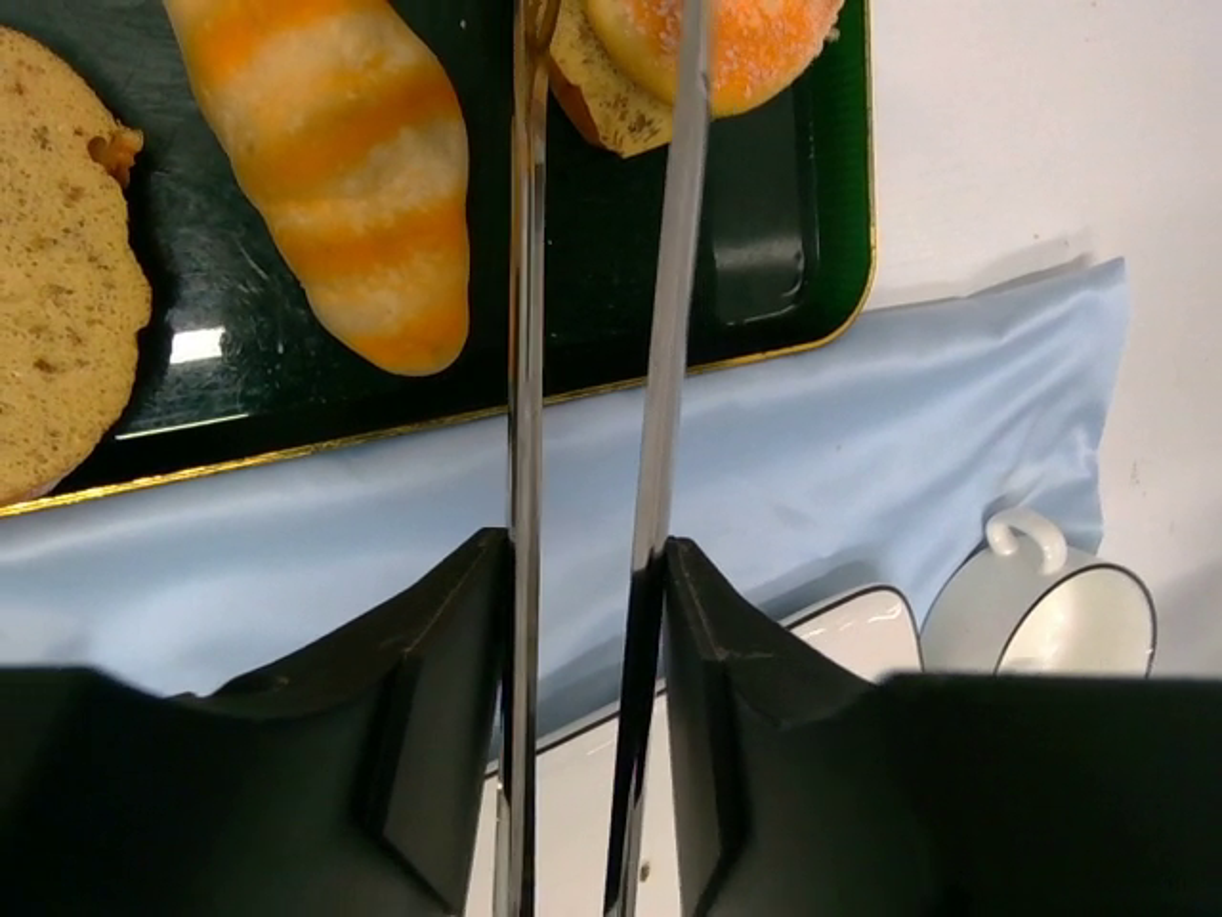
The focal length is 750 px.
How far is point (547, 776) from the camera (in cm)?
26.6
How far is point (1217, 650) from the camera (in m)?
0.47
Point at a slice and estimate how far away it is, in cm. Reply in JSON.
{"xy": [602, 96], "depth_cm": 21.4}
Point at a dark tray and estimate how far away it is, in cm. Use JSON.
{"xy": [764, 268], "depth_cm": 27.2}
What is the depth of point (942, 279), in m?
0.32
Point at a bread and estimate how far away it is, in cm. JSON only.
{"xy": [716, 39], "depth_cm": 19.0}
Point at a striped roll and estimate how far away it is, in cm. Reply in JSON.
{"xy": [335, 174], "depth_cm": 18.4}
